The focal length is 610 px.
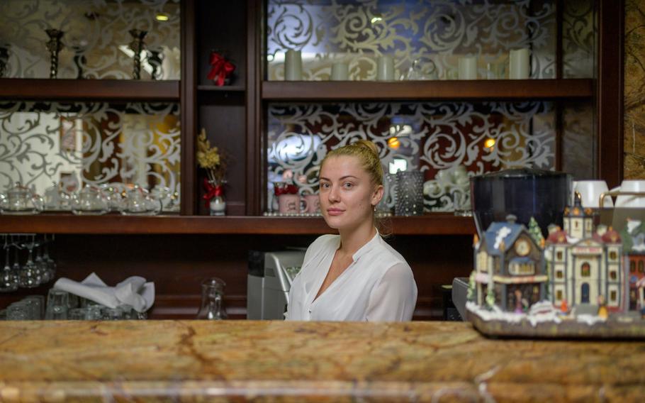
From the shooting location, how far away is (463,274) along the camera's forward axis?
11.0ft

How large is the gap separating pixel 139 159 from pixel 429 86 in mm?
1575

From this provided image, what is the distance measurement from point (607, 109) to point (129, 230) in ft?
7.63

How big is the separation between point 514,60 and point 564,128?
0.46 metres

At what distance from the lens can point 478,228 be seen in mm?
1388

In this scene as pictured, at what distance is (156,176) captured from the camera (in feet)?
10.7

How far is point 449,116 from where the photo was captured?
3309mm

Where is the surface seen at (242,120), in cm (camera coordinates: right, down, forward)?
(-43, -44, 327)

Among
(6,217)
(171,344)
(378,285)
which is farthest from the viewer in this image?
(6,217)

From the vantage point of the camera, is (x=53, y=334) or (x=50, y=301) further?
(x=50, y=301)

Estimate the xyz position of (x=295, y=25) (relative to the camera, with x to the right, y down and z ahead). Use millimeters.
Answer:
(-147, -946, 3268)

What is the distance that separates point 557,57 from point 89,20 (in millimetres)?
2497

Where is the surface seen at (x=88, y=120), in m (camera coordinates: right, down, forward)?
(-1.27, -0.44, 3.27)

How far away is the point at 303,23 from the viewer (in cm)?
327

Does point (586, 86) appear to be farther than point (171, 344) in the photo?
Yes

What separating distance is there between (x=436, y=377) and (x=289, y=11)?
2.70 meters

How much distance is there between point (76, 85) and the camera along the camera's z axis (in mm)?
2953

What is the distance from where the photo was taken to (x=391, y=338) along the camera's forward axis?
1164mm

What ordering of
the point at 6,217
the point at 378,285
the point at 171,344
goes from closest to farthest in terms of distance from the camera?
the point at 171,344, the point at 378,285, the point at 6,217

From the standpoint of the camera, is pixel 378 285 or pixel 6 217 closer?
pixel 378 285

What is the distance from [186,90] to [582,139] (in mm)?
1969

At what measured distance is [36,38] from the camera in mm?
3227

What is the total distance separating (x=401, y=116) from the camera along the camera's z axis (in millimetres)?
3303
